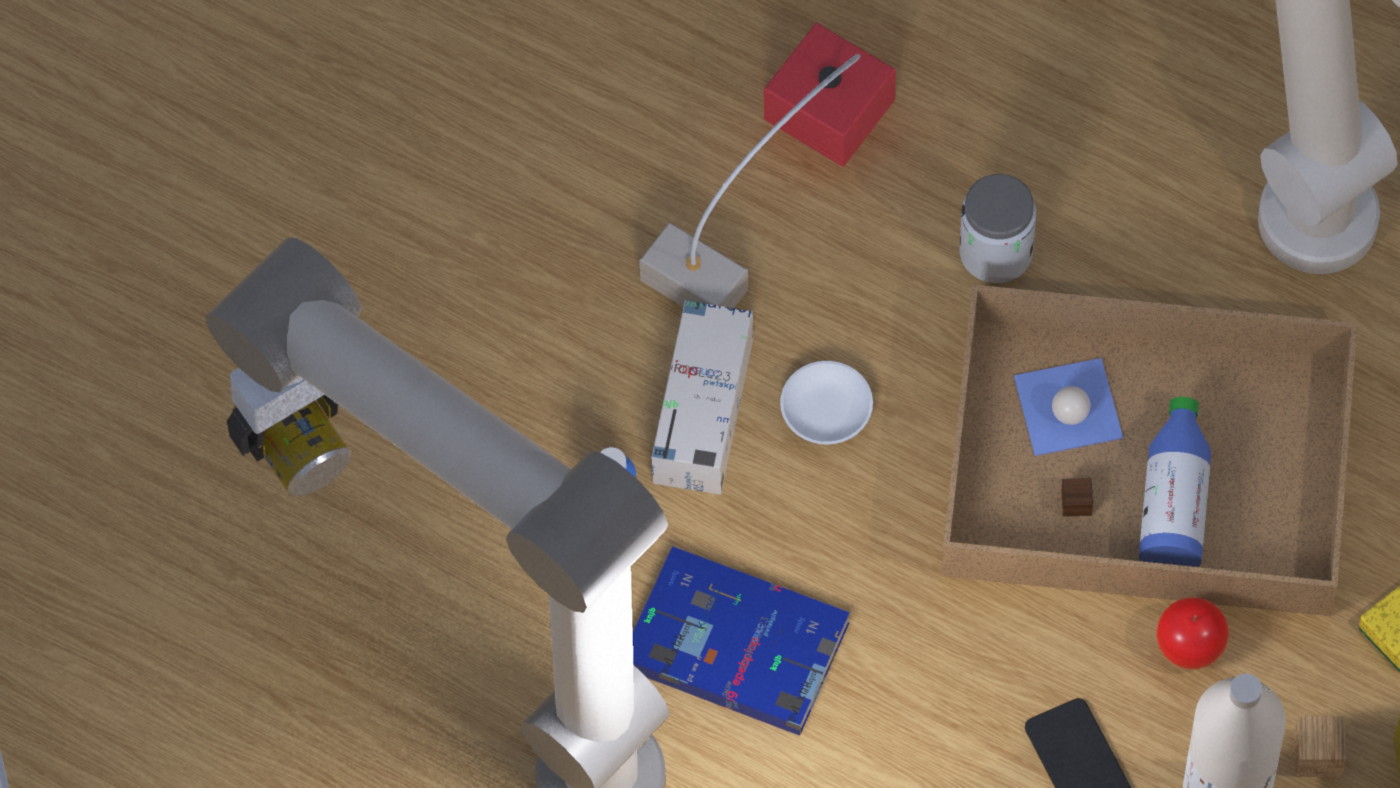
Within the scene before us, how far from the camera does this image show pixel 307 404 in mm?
5241

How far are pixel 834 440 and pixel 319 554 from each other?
54.6 cm

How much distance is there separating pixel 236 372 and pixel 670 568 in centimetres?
57.6

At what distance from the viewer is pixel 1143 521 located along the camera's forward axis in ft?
18.13

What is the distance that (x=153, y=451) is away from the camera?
563.2cm

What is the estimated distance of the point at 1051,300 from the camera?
561.2 centimetres

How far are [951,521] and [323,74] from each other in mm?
877

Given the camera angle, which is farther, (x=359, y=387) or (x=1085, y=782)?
(x=1085, y=782)

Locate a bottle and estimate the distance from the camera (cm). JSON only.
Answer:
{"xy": [1236, 736], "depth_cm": 519.2}

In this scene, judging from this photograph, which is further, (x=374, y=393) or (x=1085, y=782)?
(x=1085, y=782)

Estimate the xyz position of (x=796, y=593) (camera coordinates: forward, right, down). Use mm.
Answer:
(5518, 99, 204)

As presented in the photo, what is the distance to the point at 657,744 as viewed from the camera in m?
5.44

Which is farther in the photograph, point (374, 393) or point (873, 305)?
point (873, 305)

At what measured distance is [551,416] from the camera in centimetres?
564.1

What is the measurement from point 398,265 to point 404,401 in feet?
2.56

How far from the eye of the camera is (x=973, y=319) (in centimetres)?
559.6

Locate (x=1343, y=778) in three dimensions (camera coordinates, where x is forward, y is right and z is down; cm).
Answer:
(544.9, 64.9, 38.8)

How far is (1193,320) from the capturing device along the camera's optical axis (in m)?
5.61

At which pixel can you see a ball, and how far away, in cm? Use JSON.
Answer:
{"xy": [1071, 405], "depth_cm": 558.7}
